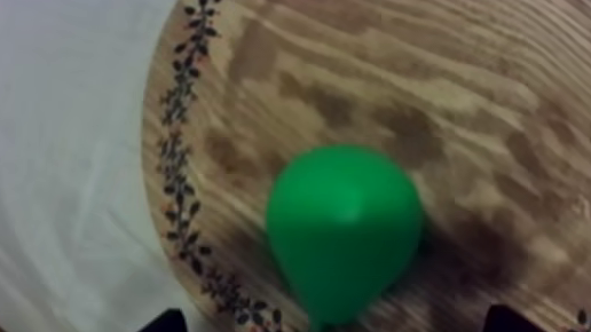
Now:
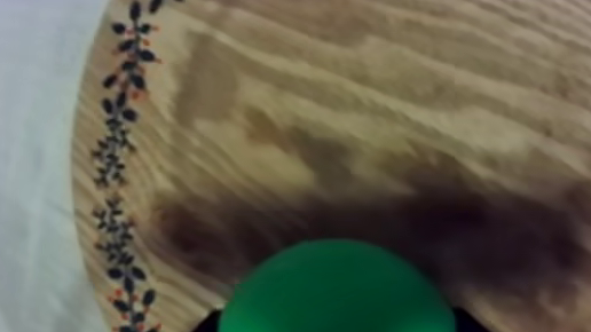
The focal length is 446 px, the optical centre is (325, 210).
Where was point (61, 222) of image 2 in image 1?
[124, 154]
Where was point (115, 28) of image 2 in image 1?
[186, 10]
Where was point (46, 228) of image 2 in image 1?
[110, 159]
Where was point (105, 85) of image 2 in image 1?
[176, 50]
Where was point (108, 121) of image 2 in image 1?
[176, 77]
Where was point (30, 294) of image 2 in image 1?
[86, 214]
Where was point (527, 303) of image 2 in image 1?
[474, 221]
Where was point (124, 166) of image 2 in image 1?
[186, 109]
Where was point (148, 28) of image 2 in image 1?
[212, 12]
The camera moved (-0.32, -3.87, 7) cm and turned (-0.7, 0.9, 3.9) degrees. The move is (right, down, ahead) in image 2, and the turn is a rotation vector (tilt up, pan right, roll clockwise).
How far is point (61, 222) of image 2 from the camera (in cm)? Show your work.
Match in image 1: (124, 154)
Lens distortion: too large to triangulate
Estimated depth ≈ 20.7 cm
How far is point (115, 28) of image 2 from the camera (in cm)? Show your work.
Match in image 1: (186, 10)
Lens distortion: too large to triangulate
Estimated depth ≈ 18.1 cm
